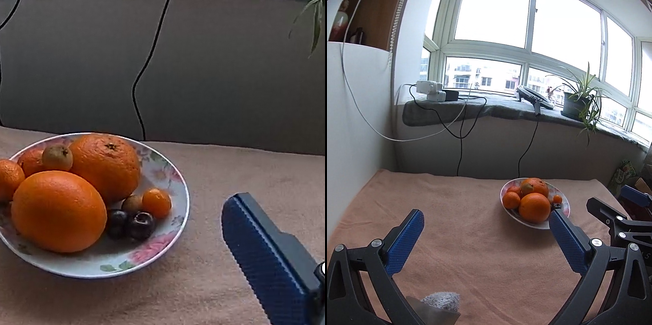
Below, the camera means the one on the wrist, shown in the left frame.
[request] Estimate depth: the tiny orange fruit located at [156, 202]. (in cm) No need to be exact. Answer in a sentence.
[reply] The tiny orange fruit located at [156, 202] has a depth from the camera of 30 centimeters.
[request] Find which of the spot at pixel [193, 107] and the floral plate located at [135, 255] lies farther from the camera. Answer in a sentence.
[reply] As for the spot at pixel [193, 107] and the floral plate located at [135, 255], the farther away is the spot at pixel [193, 107].
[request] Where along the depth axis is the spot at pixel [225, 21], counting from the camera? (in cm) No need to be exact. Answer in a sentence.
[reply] The distance from the camera to the spot at pixel [225, 21] is 48 centimeters.
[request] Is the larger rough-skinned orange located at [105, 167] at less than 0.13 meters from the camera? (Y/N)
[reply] N
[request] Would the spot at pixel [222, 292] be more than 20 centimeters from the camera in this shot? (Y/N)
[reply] Y
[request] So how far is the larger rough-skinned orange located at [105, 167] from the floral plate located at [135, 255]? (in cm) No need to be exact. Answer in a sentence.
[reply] The estimated distance from the floral plate located at [135, 255] to the larger rough-skinned orange located at [105, 167] is 8 centimeters.
